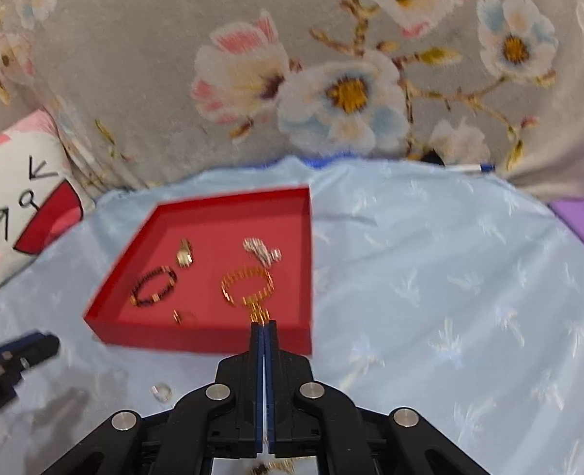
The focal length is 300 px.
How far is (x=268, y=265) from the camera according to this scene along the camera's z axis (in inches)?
14.36

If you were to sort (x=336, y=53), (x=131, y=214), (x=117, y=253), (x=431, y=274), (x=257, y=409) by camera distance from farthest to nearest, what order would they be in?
1. (x=131, y=214)
2. (x=117, y=253)
3. (x=336, y=53)
4. (x=431, y=274)
5. (x=257, y=409)

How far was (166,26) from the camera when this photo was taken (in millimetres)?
364

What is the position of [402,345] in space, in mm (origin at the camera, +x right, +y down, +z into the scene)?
(106, 99, 256)

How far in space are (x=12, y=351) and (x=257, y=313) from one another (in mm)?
238

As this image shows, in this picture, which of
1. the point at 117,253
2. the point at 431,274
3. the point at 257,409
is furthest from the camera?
the point at 117,253

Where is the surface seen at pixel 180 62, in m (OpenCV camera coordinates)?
(-0.176, -0.296, 0.414)

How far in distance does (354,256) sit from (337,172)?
0.545 feet

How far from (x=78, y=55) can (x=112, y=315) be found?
489mm

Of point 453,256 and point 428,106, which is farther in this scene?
point 428,106

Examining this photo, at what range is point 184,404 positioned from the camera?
6.4 centimetres

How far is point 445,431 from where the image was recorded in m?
0.180

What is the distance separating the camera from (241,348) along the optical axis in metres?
0.257

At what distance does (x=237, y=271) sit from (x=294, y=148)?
280mm

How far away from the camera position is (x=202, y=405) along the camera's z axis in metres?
0.064

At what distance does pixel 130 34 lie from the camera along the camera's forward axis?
366mm

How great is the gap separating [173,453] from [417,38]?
0.510 meters

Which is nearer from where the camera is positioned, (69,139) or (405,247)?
(405,247)

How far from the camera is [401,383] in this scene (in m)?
0.224

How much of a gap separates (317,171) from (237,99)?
0.186m

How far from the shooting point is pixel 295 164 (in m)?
0.504

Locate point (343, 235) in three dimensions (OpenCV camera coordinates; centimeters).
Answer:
(6.9, -0.3, 40.0)

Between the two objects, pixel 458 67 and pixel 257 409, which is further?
pixel 458 67
